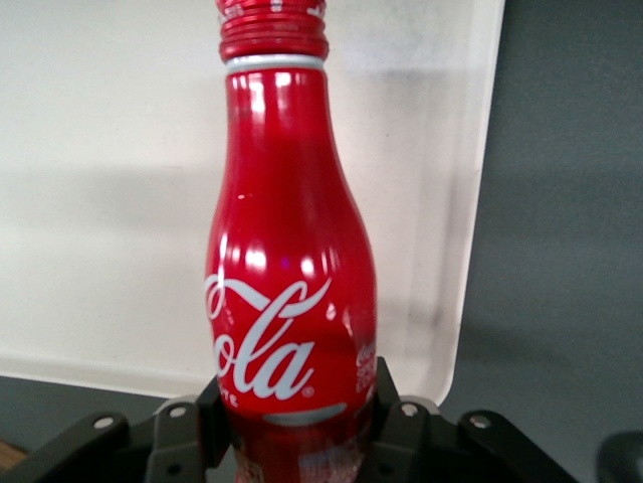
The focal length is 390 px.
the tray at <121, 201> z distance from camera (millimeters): 205
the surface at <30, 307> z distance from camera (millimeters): 230
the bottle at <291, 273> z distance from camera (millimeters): 94
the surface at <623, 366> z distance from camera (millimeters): 193
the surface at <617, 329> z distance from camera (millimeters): 189
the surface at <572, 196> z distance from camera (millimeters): 176
